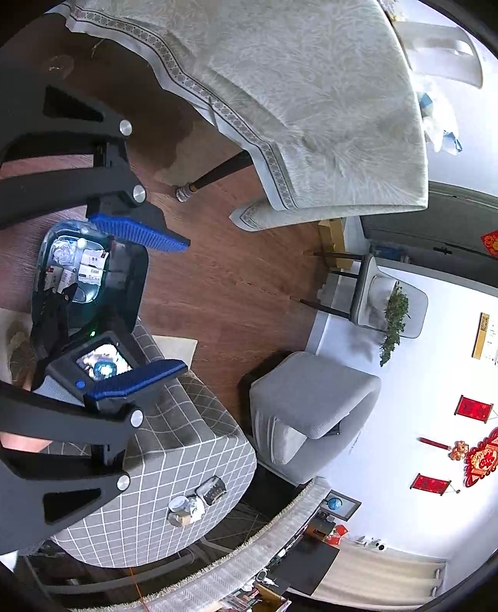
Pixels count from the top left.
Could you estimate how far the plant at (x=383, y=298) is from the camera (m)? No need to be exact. 1.18
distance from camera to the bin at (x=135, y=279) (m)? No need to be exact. 0.47
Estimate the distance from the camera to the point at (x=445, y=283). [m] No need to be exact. 1.21
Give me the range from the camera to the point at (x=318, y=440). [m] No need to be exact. 1.32
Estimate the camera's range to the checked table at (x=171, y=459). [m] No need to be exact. 0.27
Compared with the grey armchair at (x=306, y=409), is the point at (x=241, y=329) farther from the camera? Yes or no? yes
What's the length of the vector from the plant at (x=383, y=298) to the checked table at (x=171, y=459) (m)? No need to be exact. 1.31
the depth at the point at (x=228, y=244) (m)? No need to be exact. 0.96
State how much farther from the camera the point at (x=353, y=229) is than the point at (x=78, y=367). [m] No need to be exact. 1.92
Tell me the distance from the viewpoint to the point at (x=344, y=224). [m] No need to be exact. 1.89
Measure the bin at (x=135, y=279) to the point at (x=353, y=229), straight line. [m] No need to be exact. 2.22
